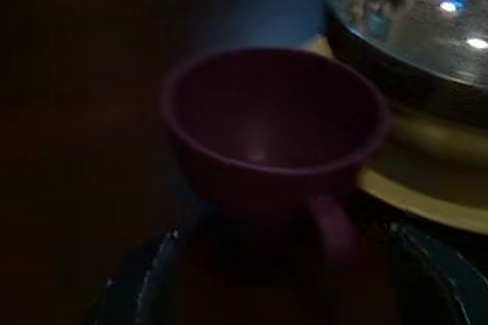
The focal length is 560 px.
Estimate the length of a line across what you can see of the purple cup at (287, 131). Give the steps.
True size ~ 9.0 cm
Endpoints: (167, 131), (387, 131)
Size in pixels = 387 - 167 = 220 px
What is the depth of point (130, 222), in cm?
27.3
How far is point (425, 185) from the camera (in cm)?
29.1
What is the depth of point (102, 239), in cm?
26.4
